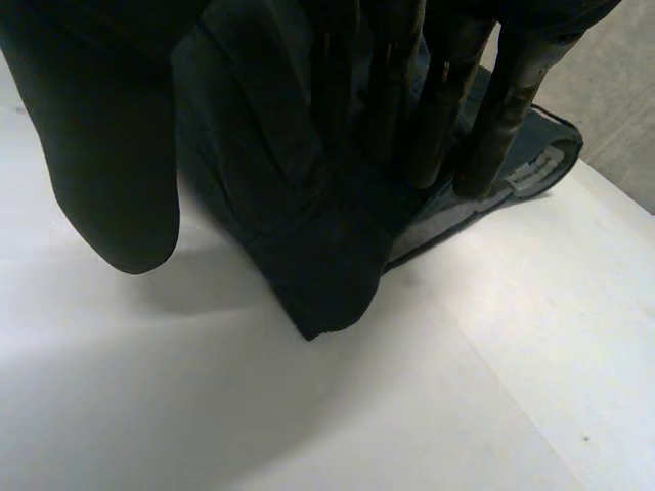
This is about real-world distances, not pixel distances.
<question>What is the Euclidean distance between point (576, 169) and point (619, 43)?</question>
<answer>19.3 centimetres</answer>
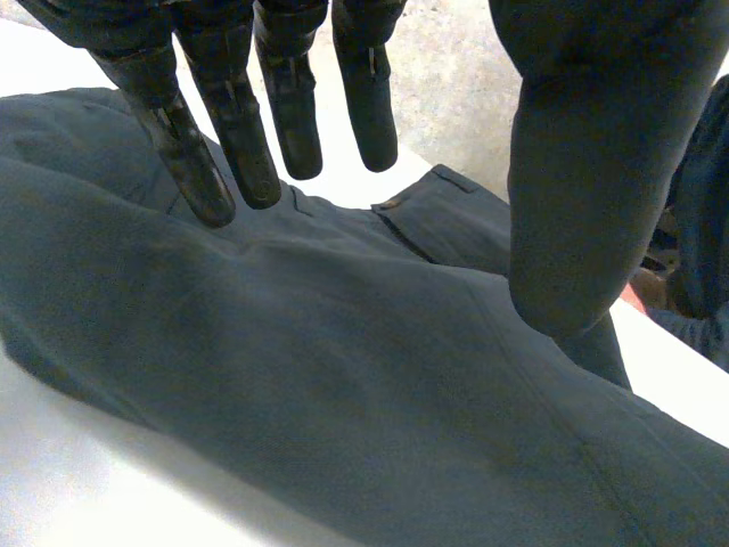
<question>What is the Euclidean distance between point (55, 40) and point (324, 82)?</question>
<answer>42.2 centimetres</answer>
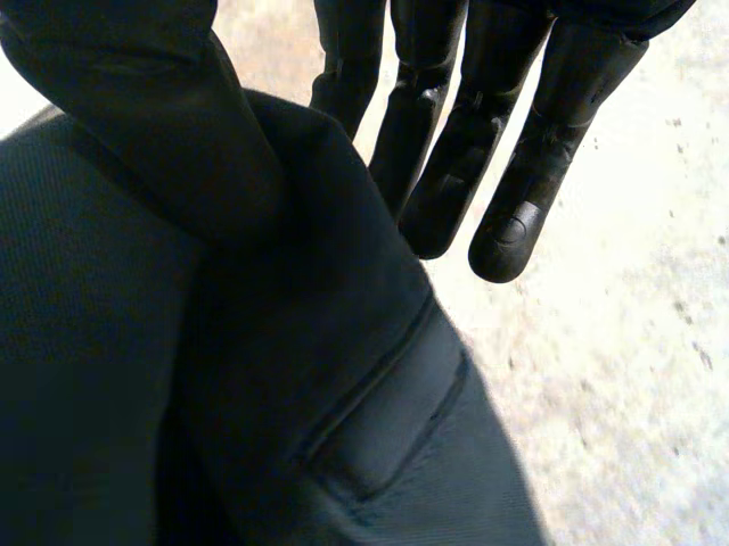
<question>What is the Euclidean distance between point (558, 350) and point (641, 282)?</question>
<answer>16.9 centimetres</answer>
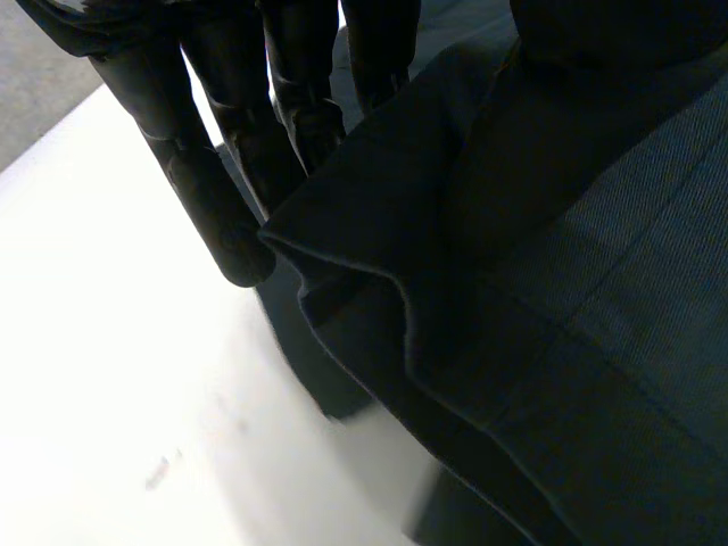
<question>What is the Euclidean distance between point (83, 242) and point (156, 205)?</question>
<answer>7.9 centimetres</answer>
